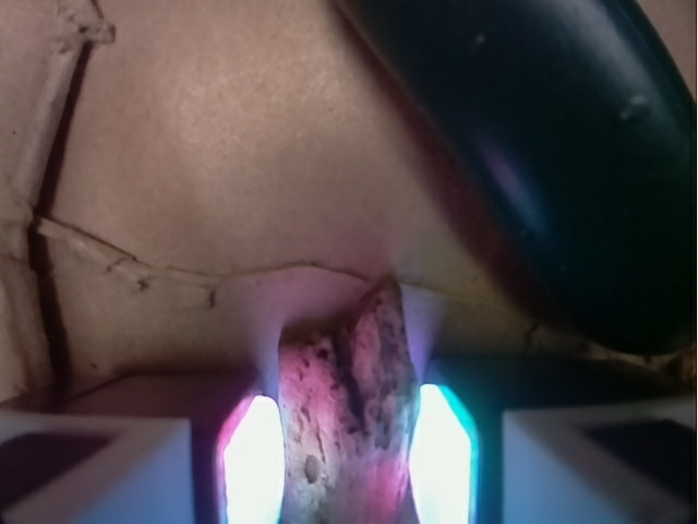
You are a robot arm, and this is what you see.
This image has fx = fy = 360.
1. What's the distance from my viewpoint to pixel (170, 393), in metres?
0.051 m
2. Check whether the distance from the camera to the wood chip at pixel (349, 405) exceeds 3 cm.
Yes
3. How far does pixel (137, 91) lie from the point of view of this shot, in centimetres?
5.1 cm
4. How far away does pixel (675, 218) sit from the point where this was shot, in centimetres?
3.3 cm
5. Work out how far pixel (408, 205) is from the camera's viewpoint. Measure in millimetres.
54 mm
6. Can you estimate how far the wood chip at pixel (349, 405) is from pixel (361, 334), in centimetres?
1.1 cm
